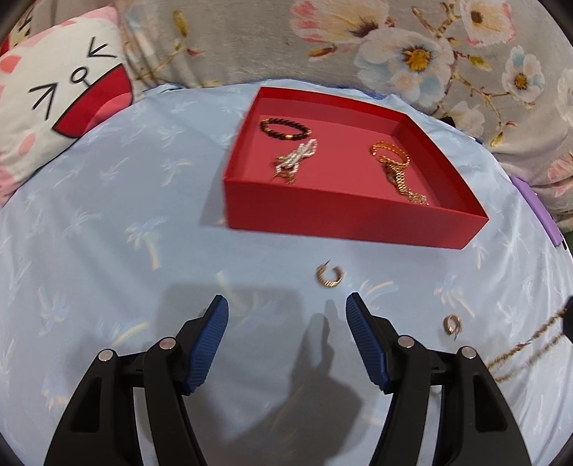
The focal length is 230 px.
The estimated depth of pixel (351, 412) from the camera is 0.10 m.
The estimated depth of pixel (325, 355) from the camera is 0.12 m.
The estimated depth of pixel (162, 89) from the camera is 0.38 m.
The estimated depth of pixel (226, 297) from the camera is 0.14 m.
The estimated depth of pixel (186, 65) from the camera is 0.36 m.
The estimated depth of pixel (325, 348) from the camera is 0.12 m.
